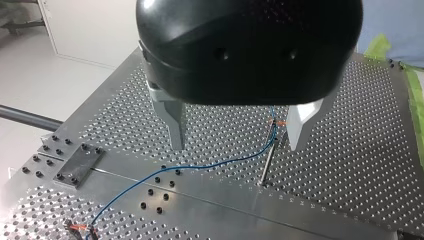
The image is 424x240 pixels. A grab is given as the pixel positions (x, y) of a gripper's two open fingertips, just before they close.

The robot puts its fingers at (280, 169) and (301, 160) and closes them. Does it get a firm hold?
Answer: No

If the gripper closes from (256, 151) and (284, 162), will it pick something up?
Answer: Yes

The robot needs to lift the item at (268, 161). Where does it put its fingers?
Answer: [[262, 155], [277, 160]]

